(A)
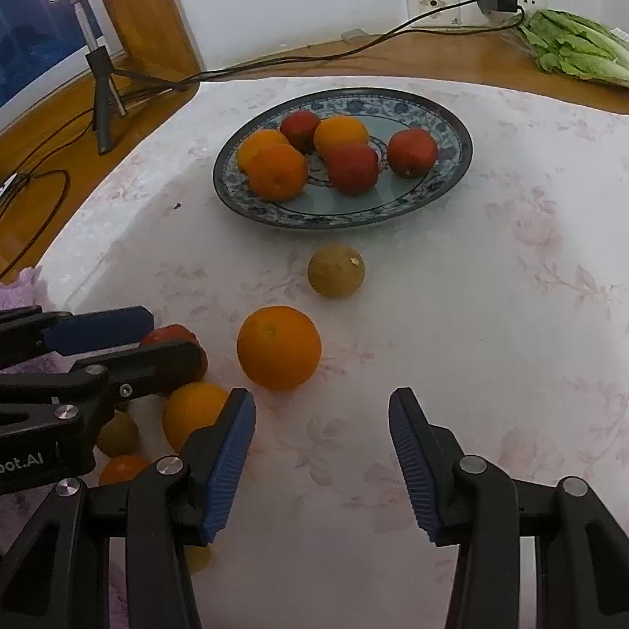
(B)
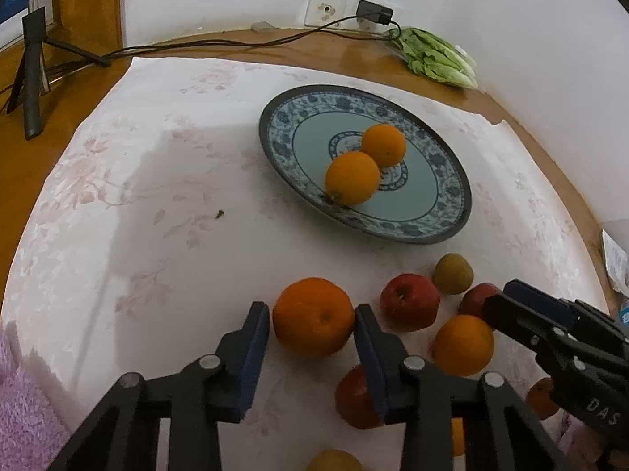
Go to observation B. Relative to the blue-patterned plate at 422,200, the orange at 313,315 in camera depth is closer.
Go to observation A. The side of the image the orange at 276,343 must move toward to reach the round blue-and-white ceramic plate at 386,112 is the right.
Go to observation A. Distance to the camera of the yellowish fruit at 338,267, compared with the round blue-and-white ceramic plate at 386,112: closer.
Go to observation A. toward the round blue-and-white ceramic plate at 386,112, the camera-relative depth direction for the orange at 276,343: farther
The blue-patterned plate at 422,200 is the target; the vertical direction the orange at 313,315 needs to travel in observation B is up.
